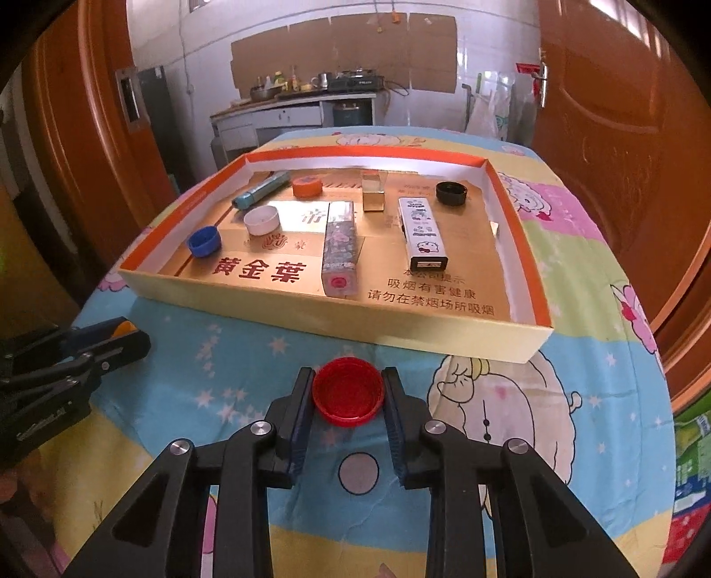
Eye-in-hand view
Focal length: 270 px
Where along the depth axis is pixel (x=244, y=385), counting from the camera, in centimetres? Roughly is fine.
About 13 centimetres.

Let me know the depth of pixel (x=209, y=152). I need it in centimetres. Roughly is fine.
About 219 centimetres.

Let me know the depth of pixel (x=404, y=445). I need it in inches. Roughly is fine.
About 3 inches.

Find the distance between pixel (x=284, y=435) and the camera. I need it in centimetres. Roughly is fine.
About 8 centimetres.

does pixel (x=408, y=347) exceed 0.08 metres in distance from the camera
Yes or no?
Yes.

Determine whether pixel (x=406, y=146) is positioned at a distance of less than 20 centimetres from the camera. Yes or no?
No.

